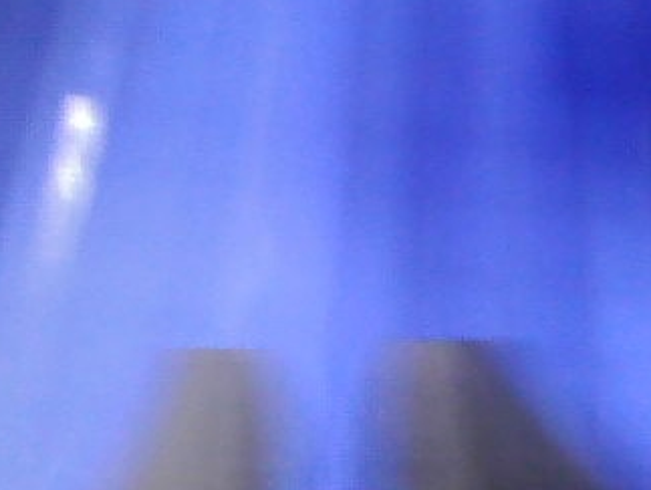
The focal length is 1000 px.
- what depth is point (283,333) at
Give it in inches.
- 14.8 in
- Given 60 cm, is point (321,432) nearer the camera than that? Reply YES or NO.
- YES
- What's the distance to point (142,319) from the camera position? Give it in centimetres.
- 37.5 cm
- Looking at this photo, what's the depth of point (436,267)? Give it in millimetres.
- 393 mm
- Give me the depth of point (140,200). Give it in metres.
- 0.398 m
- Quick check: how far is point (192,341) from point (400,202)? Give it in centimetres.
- 10.0 cm
